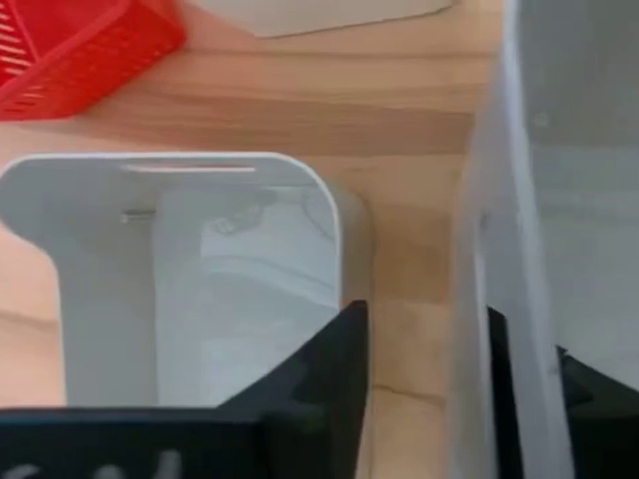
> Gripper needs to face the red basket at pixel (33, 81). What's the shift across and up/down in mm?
165 left, 56 up
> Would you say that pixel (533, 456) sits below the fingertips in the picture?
yes
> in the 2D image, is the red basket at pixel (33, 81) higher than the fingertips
yes
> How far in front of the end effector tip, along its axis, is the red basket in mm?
107
